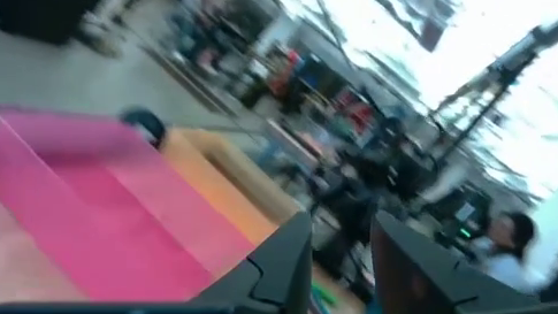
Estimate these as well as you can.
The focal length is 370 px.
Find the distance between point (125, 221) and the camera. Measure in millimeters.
Estimated at 468 millimeters.
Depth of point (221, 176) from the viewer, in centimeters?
The depth is 61.8 centimeters.
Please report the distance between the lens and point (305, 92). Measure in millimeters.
Looks like 4486 millimeters.
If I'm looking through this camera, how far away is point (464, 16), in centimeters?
Roughly 360.3 centimeters.
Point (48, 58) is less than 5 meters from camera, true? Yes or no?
yes
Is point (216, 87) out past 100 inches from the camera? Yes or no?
yes
